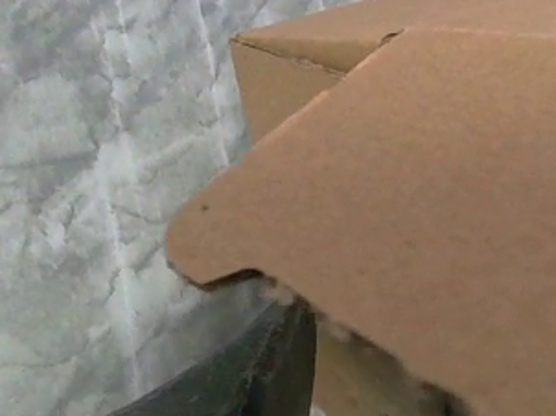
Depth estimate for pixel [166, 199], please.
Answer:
6.7 in.
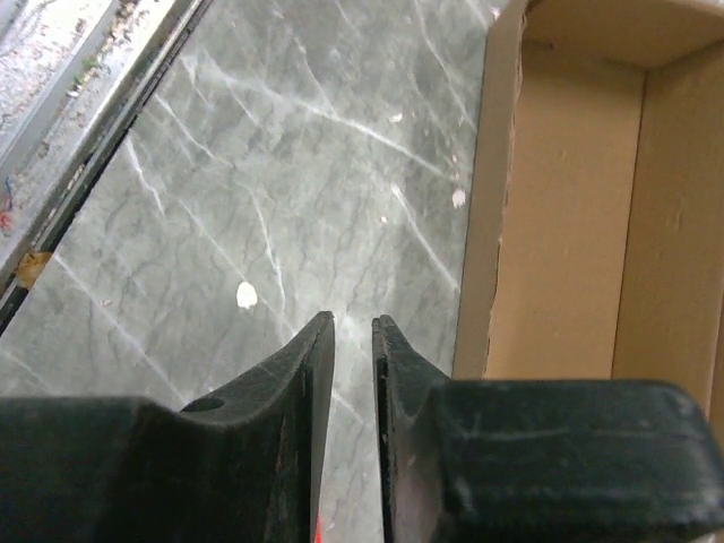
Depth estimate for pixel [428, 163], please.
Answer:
8.1 in.
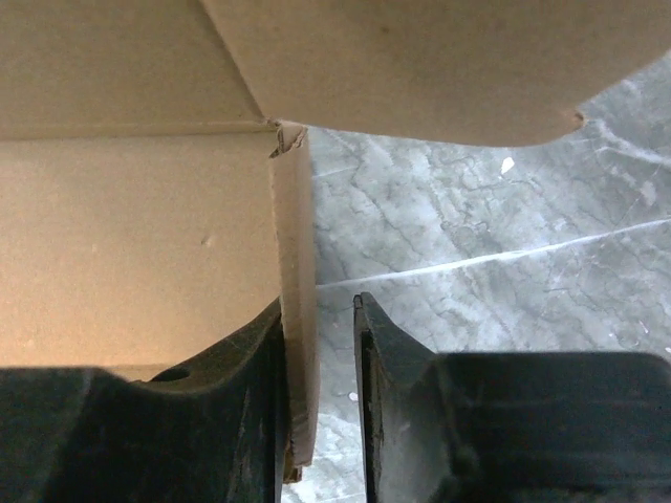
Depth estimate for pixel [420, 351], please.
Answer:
3.5 in.
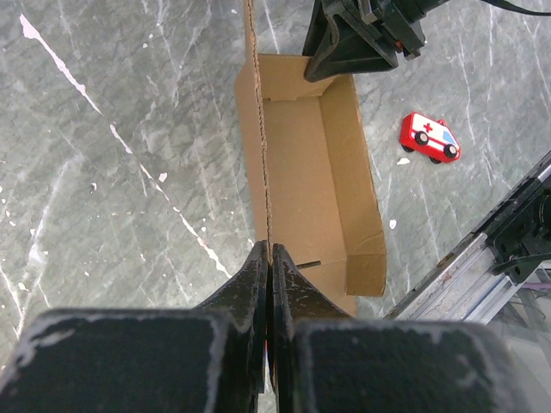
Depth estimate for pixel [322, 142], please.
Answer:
13.3 in.
